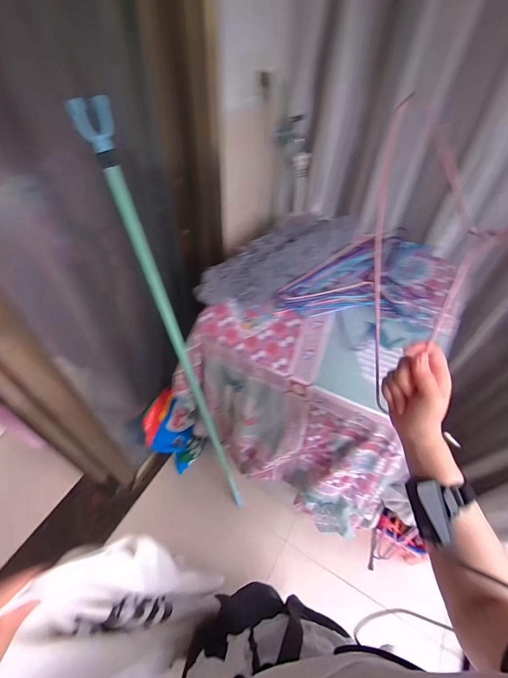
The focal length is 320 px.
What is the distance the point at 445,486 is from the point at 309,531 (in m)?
0.98

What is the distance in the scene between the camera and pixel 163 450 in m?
1.24

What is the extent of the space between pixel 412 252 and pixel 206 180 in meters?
0.58

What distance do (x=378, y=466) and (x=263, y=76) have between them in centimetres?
102.7

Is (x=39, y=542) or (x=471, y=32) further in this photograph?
(x=39, y=542)

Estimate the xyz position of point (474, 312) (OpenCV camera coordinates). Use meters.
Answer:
(0.787, -0.093, 1.176)

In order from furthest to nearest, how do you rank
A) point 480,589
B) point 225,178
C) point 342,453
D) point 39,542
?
point 39,542
point 225,178
point 342,453
point 480,589

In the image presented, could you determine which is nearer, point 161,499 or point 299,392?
point 299,392

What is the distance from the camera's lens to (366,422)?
648mm

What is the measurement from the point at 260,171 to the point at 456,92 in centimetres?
53.8

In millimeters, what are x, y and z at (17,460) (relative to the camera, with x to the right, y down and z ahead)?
(-1134, 581, 1486)

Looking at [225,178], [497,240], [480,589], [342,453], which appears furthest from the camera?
[497,240]

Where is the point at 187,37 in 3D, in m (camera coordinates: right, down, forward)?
(-0.134, -0.603, 0.655)

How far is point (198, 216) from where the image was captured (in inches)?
35.95

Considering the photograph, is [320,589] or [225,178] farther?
[320,589]

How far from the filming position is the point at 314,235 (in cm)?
82.9

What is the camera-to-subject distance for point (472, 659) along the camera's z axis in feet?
1.12

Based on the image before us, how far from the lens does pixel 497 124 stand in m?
0.81

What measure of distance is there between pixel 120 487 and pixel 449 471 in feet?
4.09

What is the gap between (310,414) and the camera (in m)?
0.71

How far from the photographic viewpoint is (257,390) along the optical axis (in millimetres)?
772

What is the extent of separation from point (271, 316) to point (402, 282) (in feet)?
1.08

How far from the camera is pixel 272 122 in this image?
0.96 metres
